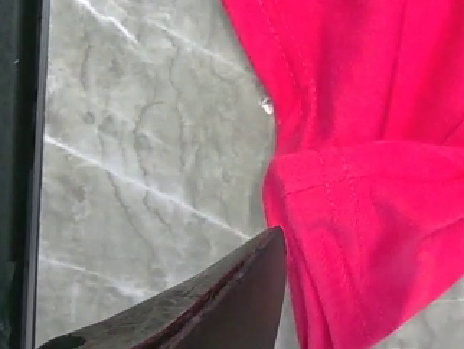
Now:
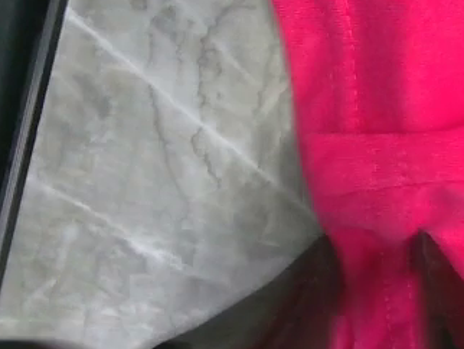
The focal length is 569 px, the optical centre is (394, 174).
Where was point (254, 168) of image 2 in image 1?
[191, 210]
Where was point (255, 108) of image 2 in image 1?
[181, 168]
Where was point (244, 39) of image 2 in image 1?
[161, 124]
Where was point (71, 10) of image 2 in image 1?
[47, 135]
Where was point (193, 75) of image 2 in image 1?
[134, 156]
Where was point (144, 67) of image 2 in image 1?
[100, 159]
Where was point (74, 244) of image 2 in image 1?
[79, 299]
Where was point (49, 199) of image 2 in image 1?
[56, 269]
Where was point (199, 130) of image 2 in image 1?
[147, 193]
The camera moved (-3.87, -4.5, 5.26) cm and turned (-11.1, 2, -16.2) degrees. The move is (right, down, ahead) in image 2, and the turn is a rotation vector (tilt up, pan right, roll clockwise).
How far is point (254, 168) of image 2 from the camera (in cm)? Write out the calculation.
Match in image 1: (191, 210)
Lens distortion: small
Corrected for the turn = (191, 210) rotated by (11.1, -2, 16.2) degrees = (179, 37)
Parallax in y = 37 − 168 = -131 px
Pixels from centre = 37 − 174 = -137 px
Depth = (focal length × move down − pixels from centre × move ahead) / parallax = (569 × (-4.5) − (-137) × 5.26) / (-131) = (-2560.5 − (-720.62)) / (-131) = -1839.88 / (-131) = 14.0 cm
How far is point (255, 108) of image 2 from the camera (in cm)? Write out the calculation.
Match in image 1: (181, 168)
Lens distortion: small
Corrected for the turn = (181, 168) rotated by (11.1, -2, 16.2) degrees = (178, -9)
Parallax in y = -9 − 108 = -117 px
Pixels from centre = -9 − 174 = -183 px
Depth = (focal length × move down − pixels from centre × move ahead) / parallax = (569 × (-4.5) − (-183) × 5.26) / (-117) = (-2560.5 − (-962.58)) / (-117) = -1597.92 / (-117) = 13.7 cm
